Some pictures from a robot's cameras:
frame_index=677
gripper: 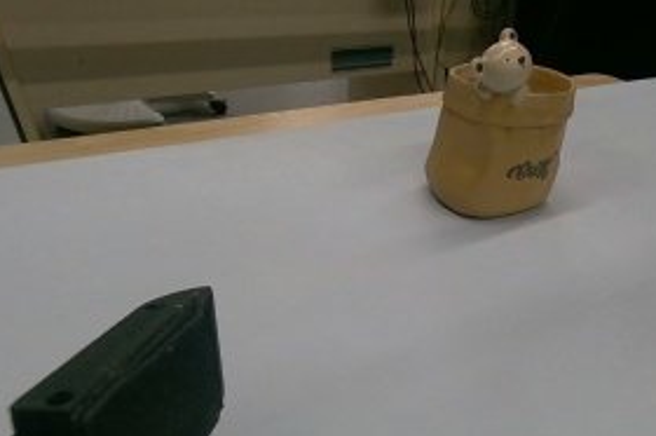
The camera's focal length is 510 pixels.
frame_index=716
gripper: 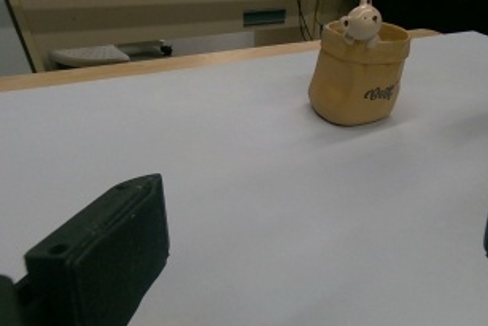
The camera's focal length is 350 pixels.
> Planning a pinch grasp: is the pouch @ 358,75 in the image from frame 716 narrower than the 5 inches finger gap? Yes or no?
Yes
